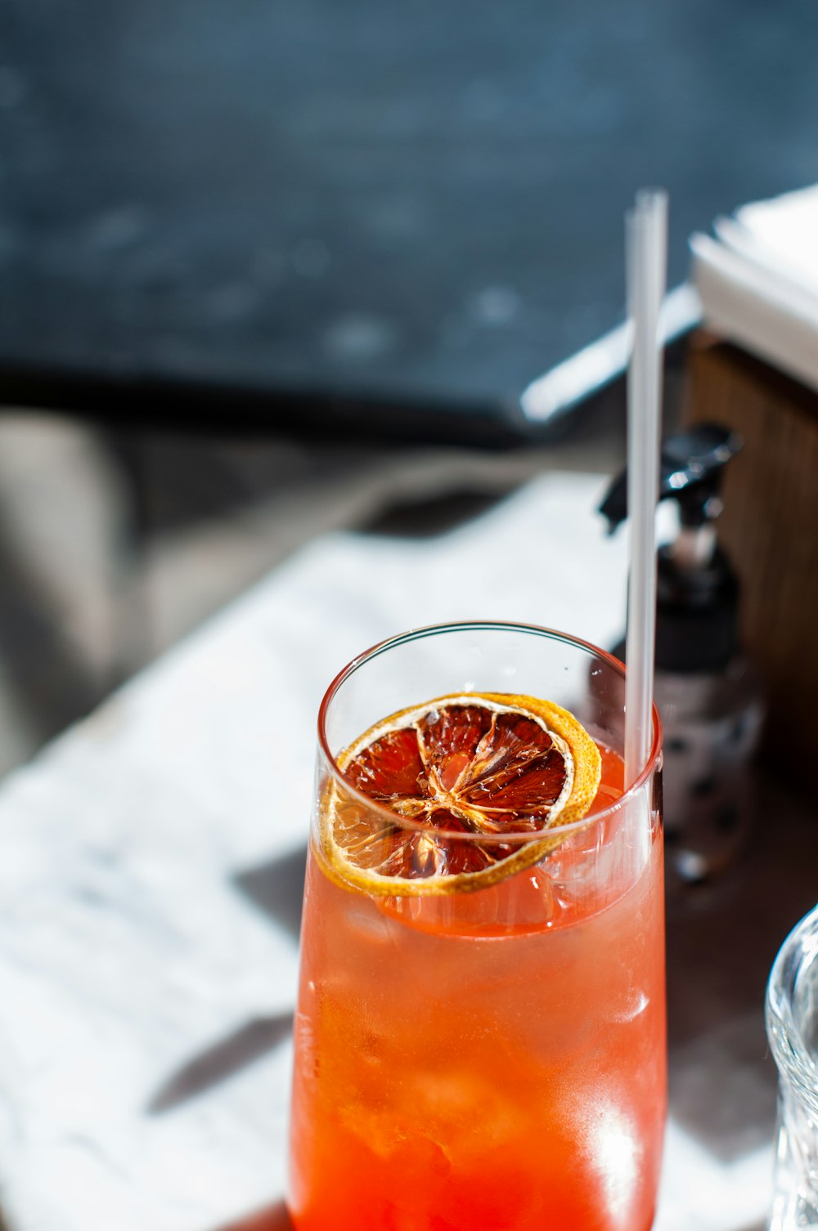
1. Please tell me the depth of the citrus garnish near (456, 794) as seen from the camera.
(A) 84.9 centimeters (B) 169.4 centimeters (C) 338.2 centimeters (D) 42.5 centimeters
(D) 42.5 centimeters
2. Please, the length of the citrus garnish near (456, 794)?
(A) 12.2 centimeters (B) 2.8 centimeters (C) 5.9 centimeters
(C) 5.9 centimeters
